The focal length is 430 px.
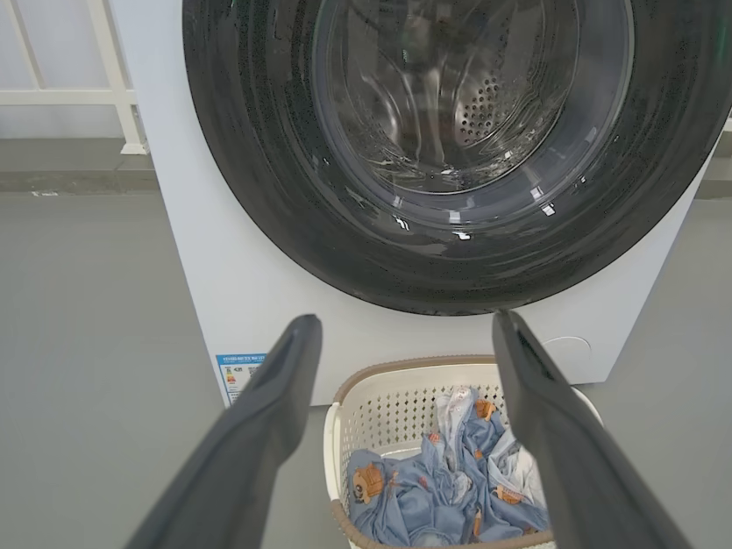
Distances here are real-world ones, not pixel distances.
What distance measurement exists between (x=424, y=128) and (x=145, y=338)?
580 millimetres

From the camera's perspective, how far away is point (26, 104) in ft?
3.856

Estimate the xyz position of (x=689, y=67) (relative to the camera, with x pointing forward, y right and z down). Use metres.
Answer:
(0.326, 0.278, -0.179)

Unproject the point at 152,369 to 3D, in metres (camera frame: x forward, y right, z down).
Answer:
(0.693, -0.318, 0.143)

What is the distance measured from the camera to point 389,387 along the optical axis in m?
0.534

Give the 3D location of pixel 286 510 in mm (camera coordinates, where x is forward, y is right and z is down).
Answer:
(518, -89, 270)

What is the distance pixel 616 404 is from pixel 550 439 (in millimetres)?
671

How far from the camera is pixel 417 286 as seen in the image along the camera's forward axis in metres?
0.457

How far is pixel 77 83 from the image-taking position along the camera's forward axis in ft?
3.780

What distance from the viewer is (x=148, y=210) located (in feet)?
3.638

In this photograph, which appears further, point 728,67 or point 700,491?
point 700,491

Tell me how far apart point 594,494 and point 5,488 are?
27.53 inches

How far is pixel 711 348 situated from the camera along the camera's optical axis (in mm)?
711

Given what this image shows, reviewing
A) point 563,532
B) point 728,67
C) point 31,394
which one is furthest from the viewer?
point 31,394

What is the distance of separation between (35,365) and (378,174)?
2.044ft

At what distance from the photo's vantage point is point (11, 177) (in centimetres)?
114.8

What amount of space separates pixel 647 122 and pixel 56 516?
0.748 meters

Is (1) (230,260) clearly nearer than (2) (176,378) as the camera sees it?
Yes

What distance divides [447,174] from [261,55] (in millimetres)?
218

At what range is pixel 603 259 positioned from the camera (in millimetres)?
436

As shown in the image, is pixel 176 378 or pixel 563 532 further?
pixel 176 378

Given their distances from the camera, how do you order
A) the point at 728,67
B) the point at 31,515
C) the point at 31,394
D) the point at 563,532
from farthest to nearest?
the point at 31,394, the point at 31,515, the point at 728,67, the point at 563,532

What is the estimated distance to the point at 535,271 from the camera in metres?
0.446
